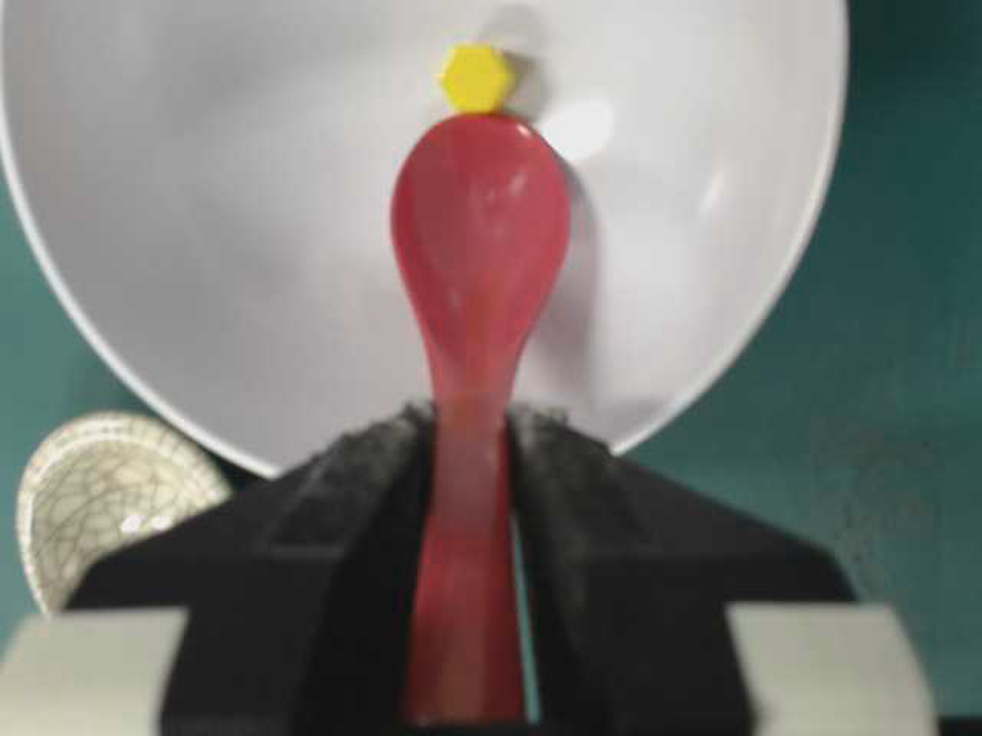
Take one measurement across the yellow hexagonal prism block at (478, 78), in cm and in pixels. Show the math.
True span ≈ 1.6 cm
Edge pixels: (441, 78), (514, 78)
Span in the image = 514 − 441 = 73 px
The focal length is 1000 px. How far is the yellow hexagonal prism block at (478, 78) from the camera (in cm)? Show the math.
Depth = focal length × true span / span in the image = 1000 × 1.6 / 73 = 21.9 cm
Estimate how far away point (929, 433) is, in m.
0.240
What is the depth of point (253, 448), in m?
0.187
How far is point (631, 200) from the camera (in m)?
0.213
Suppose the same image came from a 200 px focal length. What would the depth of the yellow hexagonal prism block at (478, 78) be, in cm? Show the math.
Depth = focal length × true span / span in the image = 200 × 1.6 / 73 = 4.4 cm
